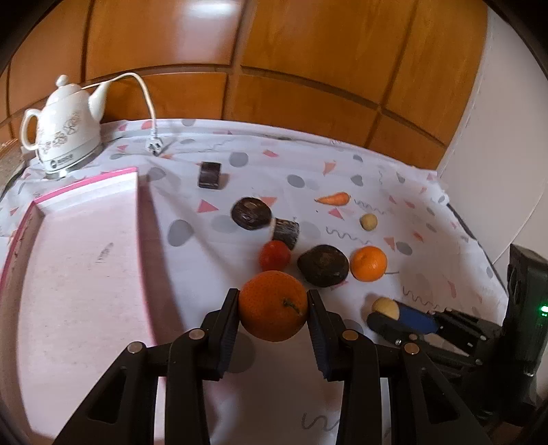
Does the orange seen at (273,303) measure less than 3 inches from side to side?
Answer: Yep
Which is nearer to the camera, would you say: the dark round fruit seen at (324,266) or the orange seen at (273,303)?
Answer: The orange
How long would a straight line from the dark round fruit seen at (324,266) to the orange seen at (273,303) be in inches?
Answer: 4.1 inches
